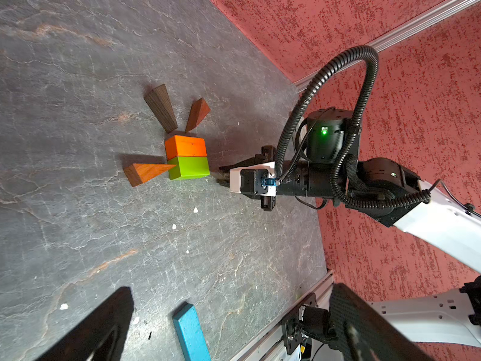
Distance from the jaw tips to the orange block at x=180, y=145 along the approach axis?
About 9.4 inches.
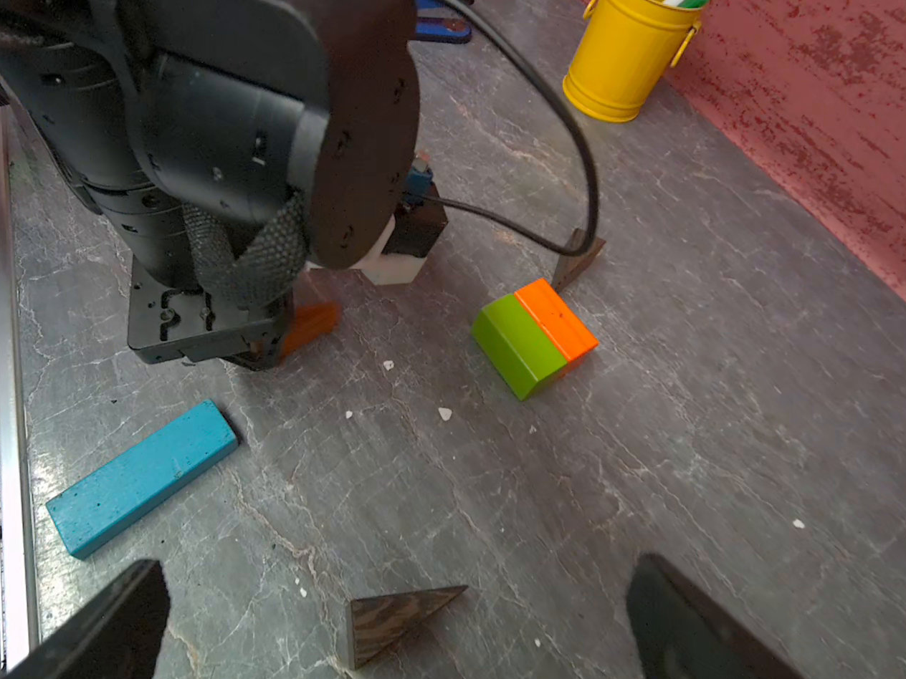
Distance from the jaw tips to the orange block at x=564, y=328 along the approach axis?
About 9.2 inches.
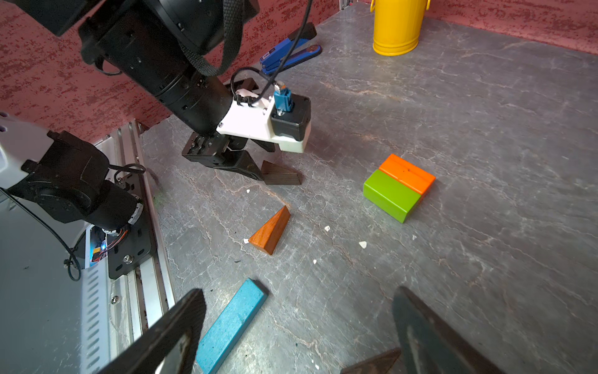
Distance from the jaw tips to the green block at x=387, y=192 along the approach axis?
About 6.4 inches.
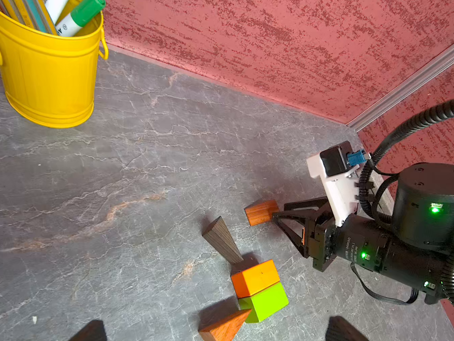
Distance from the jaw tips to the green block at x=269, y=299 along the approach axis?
About 6.0 inches.
